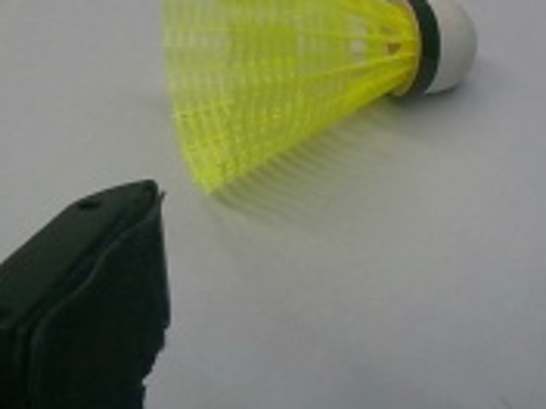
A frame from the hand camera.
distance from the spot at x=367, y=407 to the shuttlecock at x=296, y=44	7.7 cm
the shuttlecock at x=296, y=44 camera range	14.7 cm
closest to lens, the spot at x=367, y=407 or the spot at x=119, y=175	the spot at x=367, y=407
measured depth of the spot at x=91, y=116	19.8 cm
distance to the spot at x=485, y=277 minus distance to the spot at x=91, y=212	5.6 cm
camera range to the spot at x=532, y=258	14.5 cm
